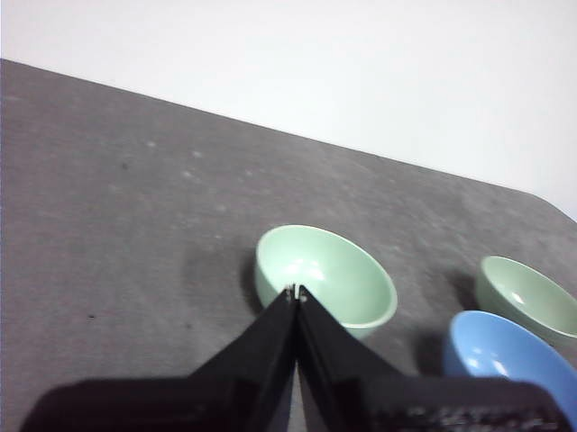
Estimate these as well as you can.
Question: gripper pushed 40 centimetres where it points... still short of the blue bowl at (505, 361)? Write 1 for yes and 0 for no.
Answer: 0

Question: How far forward of the tool tip is the green bowl at (326, 278), along the tool axis? In centimeters, please.
Answer: 27.0

Question: In the wrist view, how should the gripper be shifted to sit in line with the blue bowl at (505, 361)? In centimeters, please. Use signs: + is right and up.
Answer: [21.5, -21.5]

Question: How far left or right should I steer the arm to line up with the green bowl at (326, 278)? In centimeters, please. Positive means right.
Answer: 3.4

